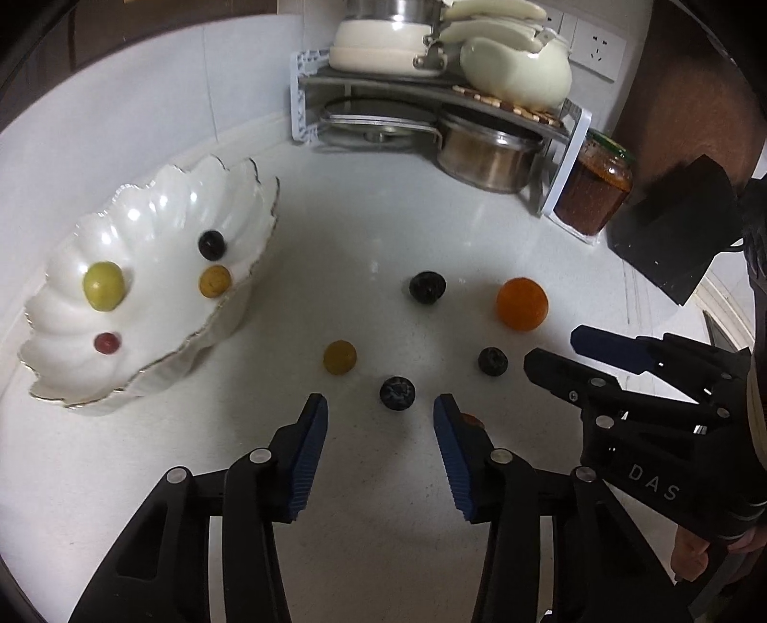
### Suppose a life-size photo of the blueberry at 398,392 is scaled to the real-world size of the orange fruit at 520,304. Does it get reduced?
No.

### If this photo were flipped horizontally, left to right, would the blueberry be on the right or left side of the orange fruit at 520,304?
Right.

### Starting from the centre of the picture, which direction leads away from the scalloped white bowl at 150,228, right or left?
Right.

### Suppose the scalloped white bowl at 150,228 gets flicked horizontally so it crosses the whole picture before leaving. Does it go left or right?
Right.

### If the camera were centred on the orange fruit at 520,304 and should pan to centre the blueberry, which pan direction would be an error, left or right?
Right.

